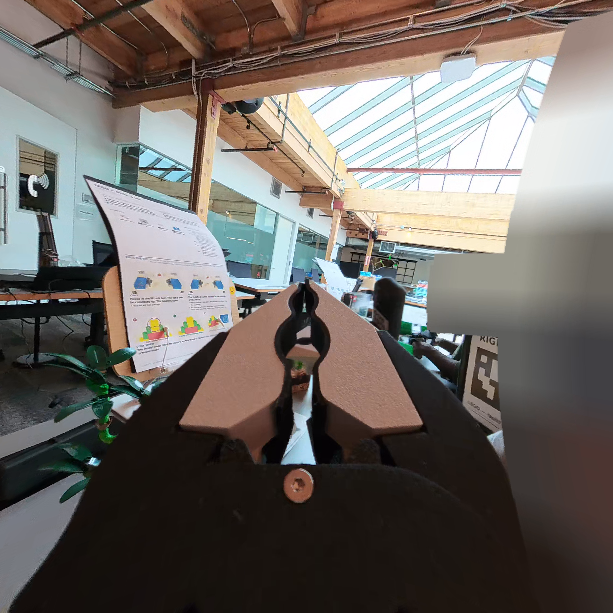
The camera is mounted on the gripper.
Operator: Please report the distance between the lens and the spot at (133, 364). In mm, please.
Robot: 492 mm
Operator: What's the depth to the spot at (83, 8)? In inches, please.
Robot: 110.6 in
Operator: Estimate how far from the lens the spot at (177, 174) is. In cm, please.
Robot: 434.8 cm
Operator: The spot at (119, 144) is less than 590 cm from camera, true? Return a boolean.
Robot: true
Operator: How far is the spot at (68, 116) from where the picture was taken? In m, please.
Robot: 3.395 m
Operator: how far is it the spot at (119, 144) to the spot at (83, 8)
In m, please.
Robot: 1.453 m
